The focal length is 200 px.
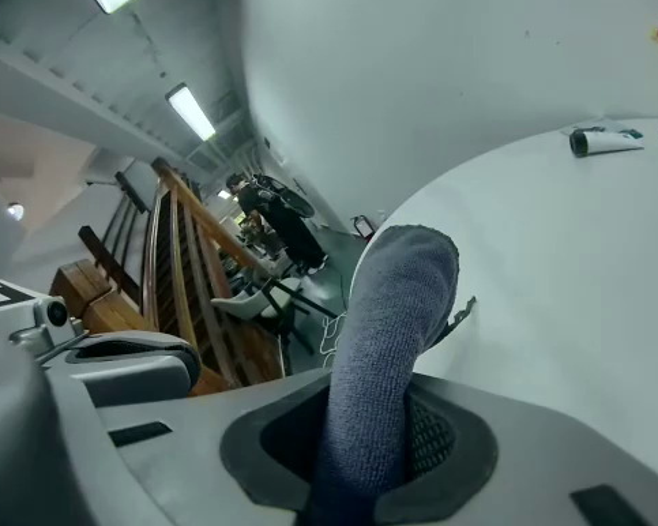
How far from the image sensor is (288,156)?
2.52 meters

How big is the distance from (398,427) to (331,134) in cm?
150.5

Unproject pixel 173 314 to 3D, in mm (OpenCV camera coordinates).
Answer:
(-836, 260, 976)

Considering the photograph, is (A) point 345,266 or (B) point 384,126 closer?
(B) point 384,126

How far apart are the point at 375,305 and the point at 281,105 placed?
2063mm

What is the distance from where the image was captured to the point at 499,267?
167 millimetres

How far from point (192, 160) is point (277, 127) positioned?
1.87m

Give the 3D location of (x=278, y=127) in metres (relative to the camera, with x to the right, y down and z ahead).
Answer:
(-0.582, -1.458, 2.023)

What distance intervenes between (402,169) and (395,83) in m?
0.42

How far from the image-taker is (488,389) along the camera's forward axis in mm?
103

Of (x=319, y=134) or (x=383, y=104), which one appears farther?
(x=319, y=134)

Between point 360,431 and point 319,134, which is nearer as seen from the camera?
point 360,431

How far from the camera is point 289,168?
9.696 feet

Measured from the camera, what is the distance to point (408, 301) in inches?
3.33

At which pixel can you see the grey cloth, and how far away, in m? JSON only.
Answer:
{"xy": [388, 308], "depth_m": 0.083}

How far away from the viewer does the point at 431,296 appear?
0.09 m

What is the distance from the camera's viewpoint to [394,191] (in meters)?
1.14

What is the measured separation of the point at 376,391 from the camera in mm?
63
